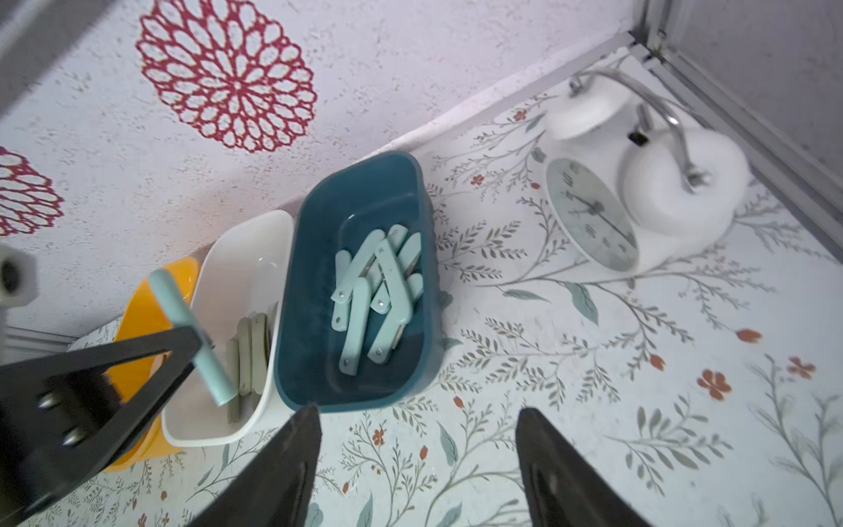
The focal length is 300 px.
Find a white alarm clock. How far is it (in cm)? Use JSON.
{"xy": [645, 185], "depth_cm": 14.7}
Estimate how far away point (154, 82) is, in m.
0.321
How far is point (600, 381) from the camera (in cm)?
22.7
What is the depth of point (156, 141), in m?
0.371
